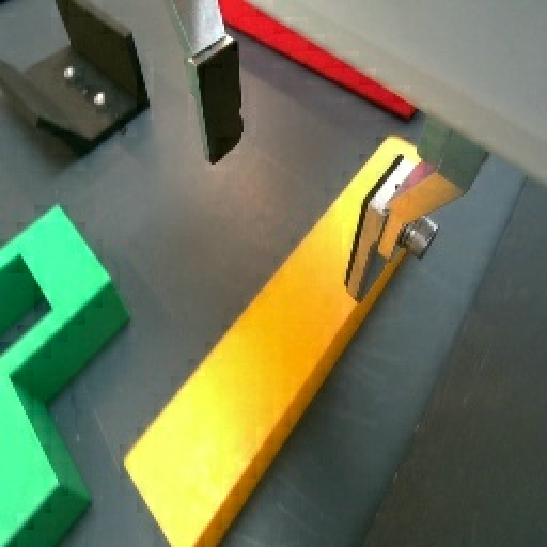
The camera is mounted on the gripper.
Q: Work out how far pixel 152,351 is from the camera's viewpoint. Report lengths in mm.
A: 187 mm
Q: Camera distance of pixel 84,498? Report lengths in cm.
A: 14.7 cm
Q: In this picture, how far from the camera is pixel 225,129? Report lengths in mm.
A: 178 mm
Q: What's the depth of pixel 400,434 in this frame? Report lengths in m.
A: 0.163 m
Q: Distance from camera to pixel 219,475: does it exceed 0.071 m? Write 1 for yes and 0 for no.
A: 1
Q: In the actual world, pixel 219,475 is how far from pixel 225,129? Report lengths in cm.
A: 12.7 cm
